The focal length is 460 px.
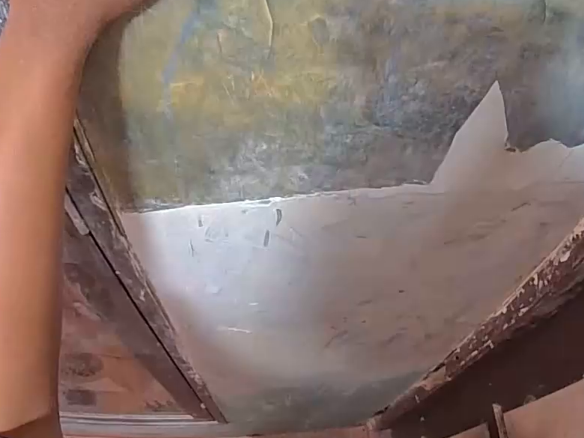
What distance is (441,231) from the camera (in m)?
0.533

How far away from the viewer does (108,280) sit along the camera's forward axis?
57.0 cm

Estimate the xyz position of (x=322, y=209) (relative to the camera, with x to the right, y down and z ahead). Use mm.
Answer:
(31, -10, 464)

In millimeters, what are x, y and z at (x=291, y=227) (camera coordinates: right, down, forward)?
(0, 9, 486)

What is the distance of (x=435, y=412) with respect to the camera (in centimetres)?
141.6

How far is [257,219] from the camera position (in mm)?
471

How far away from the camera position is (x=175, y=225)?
1.537 feet

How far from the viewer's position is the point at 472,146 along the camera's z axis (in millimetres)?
407

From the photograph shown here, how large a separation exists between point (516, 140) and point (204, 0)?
1.028 ft

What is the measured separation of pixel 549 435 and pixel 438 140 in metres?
0.722

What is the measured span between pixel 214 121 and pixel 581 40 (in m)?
0.310

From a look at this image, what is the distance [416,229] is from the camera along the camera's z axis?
20.46 inches

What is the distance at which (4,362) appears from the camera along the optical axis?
203 mm

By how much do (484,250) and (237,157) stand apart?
15.15 inches

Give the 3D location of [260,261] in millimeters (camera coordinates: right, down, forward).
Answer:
(-37, 49, 539)

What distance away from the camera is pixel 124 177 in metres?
0.395
